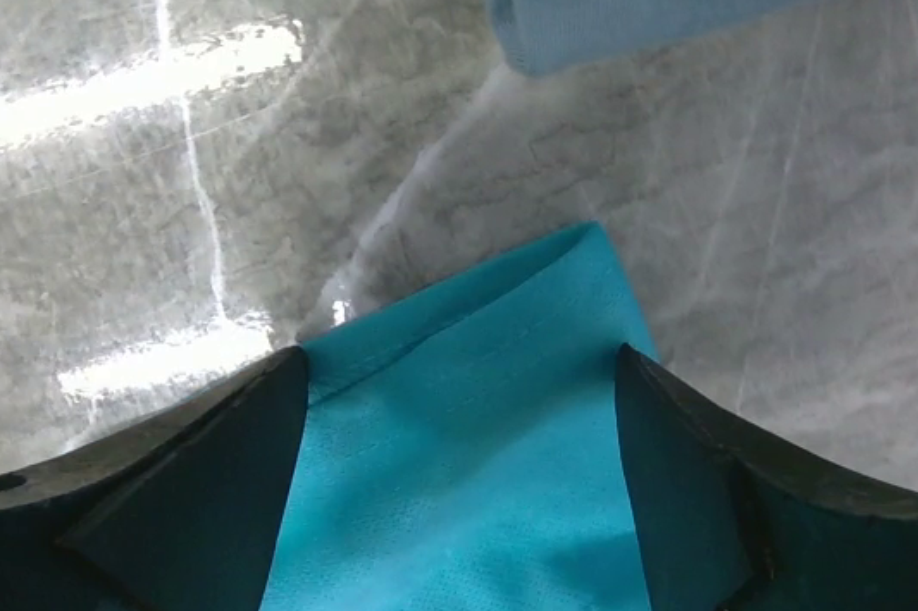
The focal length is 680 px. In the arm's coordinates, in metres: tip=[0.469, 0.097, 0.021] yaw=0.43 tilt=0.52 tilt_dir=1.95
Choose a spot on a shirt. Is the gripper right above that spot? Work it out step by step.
Shirt: at (469, 441)
Where the gripper would land: (457, 365)
Gap right in the image ≈ 0.002 m
Gap up in the image ≈ -0.019 m
Image right, in the arm's axes = (cos(yaw), sin(yaw)) = (cos(0.43), sin(0.43)) = (0.909, 0.417)
Image up, in the arm's axes = (-sin(yaw), cos(yaw)) = (-0.417, 0.909)
Move = gap right × image right + gap up × image up = 0.002 × (0.909, 0.417) + (-0.019) × (-0.417, 0.909) = (0.010, -0.016) m
Goal = tip + move = (0.469, 0.097) + (0.010, -0.016) = (0.479, 0.081) m
Length of the move = √(0.010² + (-0.016)²) = 0.019 m
Lined up (within 0.02 m)? 0.019 < 0.02, so yes
